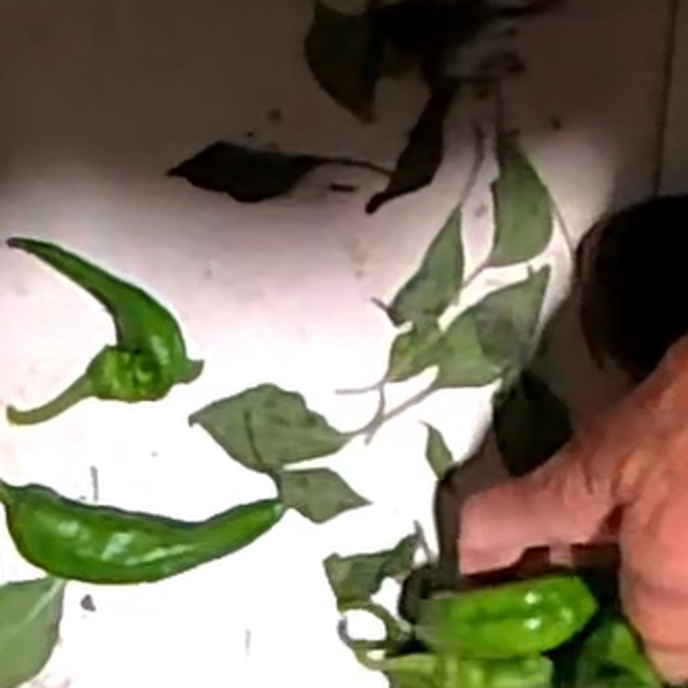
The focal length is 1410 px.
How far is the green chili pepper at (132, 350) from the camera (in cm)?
47.1
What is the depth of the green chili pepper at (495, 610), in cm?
41.6
